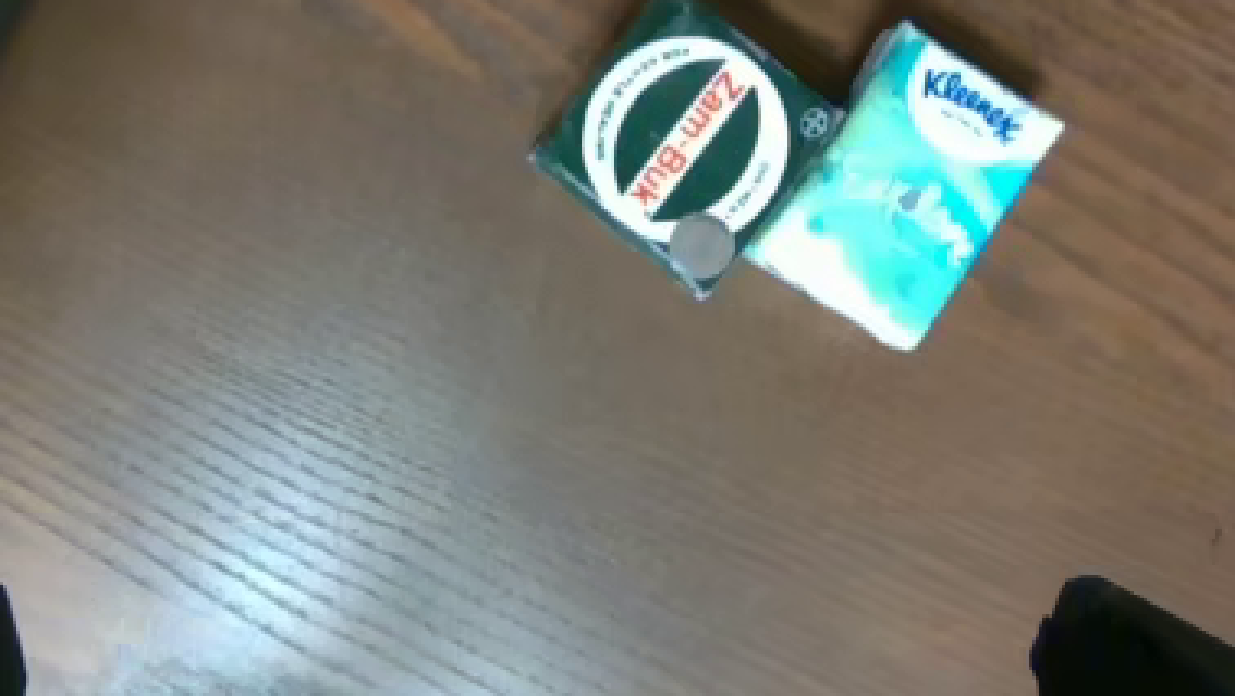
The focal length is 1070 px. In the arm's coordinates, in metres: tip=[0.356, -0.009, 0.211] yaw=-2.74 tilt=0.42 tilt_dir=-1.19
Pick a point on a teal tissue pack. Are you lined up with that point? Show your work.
Teal tissue pack: pixel (877, 236)
Where the gripper would land: (506, 356)
Gap right in the image ≈ 0.098 m
Gap up in the image ≈ 0.036 m
Image right, in the arm's axes = (cos(yaw), sin(yaw)) = (cos(-2.74), sin(-2.74)) = (-0.920, -0.391)
Image up, in the arm's axes = (-sin(yaw), cos(yaw)) = (0.391, -0.920)
Move = gap right × image right + gap up × image up = 0.098 × (-0.920, -0.391) + 0.036 × (0.391, -0.920) = (-0.076, -0.071) m
Goal = tip + move = (0.356, -0.009) + (-0.076, -0.071) = (0.280, -0.080) m
Distance to move = √((-0.076)² + (-0.071)²) = 0.104 m
Lined up (within 0.02 m)? 0.104 ≥ 0.02, so no
